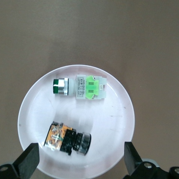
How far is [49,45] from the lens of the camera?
237mm

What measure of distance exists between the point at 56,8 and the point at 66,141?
21.4 centimetres

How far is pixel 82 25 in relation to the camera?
24.6cm

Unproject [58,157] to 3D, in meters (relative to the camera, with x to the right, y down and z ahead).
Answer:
(-0.051, 0.114, 0.238)

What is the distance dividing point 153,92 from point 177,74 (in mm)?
62

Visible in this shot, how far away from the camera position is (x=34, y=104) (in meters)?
0.23

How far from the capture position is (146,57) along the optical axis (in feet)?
0.87

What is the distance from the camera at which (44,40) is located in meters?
0.24

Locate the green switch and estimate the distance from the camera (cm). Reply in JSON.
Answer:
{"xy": [79, 88], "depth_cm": 21.7}

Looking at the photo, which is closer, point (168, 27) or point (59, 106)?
point (59, 106)

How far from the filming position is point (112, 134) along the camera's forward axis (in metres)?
0.25

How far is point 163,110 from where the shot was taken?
0.886 feet

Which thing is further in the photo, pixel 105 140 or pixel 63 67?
pixel 105 140

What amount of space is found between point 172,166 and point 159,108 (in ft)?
0.38

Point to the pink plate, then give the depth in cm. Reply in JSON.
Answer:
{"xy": [120, 111], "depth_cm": 25.5}

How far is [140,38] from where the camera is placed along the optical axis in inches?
10.36

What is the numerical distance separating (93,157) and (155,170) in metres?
0.17

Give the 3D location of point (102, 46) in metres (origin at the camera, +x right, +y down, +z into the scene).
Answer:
(0.023, -0.075, 0.252)

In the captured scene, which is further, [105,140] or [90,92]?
[105,140]
